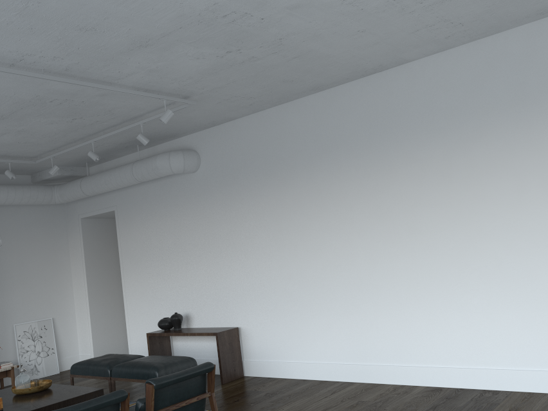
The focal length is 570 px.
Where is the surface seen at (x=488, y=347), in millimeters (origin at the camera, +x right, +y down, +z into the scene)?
(1985, 1310, 5308)

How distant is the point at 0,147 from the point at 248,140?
10.3ft

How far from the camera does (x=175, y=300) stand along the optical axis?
26.2 feet

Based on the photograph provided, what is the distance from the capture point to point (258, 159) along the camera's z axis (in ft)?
23.0

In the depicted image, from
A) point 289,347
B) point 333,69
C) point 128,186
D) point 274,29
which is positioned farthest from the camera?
point 128,186

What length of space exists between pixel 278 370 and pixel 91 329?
12.8ft

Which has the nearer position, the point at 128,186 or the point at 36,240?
the point at 128,186

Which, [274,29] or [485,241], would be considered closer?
[274,29]

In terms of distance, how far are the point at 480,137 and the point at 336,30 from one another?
1749mm

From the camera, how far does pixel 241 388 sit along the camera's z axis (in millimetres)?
6505

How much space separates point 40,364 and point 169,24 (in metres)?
6.70

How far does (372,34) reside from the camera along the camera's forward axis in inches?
191

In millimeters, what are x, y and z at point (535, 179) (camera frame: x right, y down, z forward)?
(2293, -226, 5041)

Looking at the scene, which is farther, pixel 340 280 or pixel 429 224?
pixel 340 280

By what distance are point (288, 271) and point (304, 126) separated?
1.71 metres

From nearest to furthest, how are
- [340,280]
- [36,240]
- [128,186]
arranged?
[340,280] < [128,186] < [36,240]

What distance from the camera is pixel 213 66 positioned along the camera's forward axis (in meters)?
5.15

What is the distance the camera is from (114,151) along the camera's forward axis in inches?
324

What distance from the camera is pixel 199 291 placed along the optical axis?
768 cm

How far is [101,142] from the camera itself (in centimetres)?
757

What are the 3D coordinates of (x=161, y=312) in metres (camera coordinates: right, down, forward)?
(-1.61, 1.53, 8.16)

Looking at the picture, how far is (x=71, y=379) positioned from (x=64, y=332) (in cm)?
258

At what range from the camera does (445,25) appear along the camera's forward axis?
4853 mm
